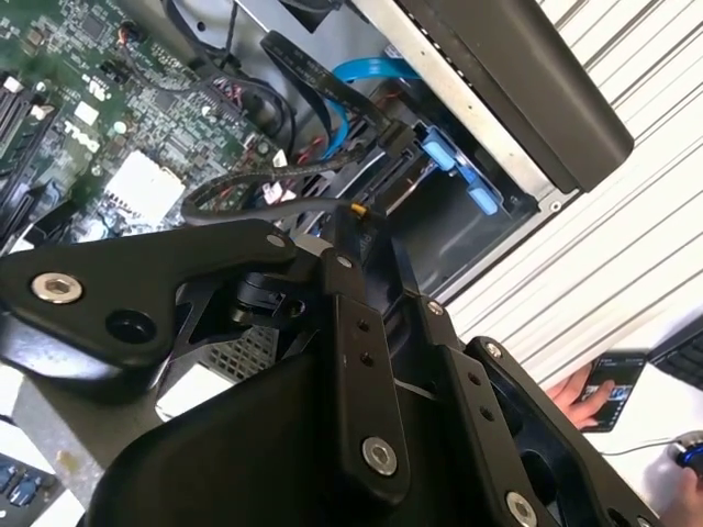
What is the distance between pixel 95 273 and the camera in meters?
0.07

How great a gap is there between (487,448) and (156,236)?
0.07 m

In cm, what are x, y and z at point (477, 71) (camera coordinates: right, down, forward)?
(4.9, -7.3, 16.6)

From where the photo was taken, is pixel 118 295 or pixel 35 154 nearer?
pixel 118 295

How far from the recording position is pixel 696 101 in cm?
32.7

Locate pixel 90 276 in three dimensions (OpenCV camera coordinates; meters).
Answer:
(-0.043, 0.002, 0.072)

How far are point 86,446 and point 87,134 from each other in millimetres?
323

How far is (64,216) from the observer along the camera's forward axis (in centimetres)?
30.7

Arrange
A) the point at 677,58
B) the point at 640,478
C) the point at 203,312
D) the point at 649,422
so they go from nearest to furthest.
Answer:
the point at 203,312 < the point at 677,58 < the point at 649,422 < the point at 640,478

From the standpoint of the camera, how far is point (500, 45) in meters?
0.16

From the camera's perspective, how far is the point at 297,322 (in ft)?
0.37

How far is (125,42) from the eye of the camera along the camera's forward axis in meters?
0.28

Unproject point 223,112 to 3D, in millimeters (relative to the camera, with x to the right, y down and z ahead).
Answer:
(-90, -107, 310)

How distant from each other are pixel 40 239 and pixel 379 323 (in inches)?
11.41

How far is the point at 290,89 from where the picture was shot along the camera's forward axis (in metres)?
0.31

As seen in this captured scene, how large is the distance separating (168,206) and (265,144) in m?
0.09

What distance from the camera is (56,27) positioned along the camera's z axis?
0.29 metres

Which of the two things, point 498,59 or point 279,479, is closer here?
point 279,479

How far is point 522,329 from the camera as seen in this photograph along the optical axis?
433mm

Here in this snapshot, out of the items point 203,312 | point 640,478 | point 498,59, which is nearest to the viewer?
point 203,312

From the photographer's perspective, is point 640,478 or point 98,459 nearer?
point 98,459

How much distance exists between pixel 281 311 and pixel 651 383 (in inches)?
26.97

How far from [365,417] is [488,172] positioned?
15.5 centimetres
